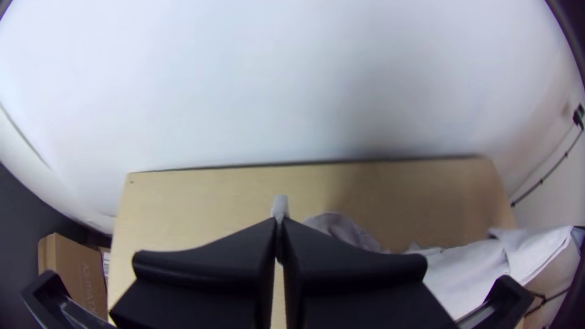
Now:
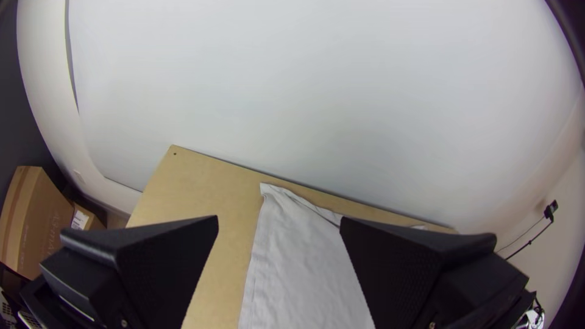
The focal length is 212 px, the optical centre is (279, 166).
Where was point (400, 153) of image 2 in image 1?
[378, 87]
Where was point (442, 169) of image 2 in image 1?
[448, 91]
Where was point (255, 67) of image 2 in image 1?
[133, 71]
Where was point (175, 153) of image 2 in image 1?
[132, 182]
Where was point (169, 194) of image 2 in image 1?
[133, 226]
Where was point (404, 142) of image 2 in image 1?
[375, 70]
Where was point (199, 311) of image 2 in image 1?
out of view
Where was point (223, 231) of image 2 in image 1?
hidden
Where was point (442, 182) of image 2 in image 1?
[453, 107]
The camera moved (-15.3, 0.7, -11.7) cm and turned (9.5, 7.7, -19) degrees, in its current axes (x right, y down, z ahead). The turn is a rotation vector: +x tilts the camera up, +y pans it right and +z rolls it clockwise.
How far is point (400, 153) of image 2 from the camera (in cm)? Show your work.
Match in image 1: (378, 87)
Lens distortion: too large to triangulate
Depth ~ 46.9 cm
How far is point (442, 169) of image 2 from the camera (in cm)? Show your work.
Match in image 1: (448, 91)
Lens distortion: too large to triangulate
Depth ~ 49.5 cm
